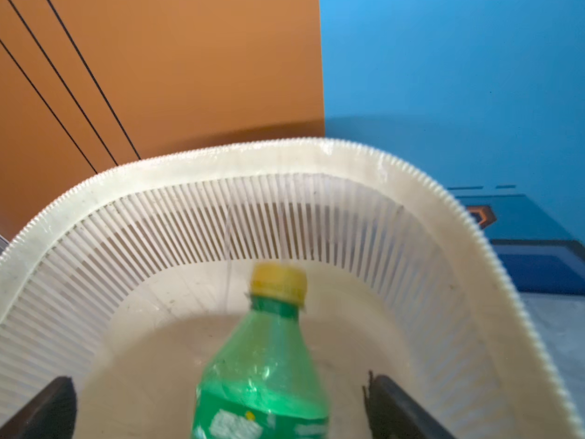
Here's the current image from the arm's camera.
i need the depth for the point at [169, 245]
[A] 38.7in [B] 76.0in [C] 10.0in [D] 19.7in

[C] 10.0in

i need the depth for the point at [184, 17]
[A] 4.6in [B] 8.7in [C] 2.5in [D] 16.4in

[B] 8.7in

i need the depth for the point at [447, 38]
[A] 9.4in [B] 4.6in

[A] 9.4in

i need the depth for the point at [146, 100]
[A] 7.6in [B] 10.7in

[B] 10.7in

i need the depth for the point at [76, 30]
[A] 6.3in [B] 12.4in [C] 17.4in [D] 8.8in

[D] 8.8in

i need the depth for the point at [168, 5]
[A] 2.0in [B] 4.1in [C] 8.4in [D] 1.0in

[C] 8.4in

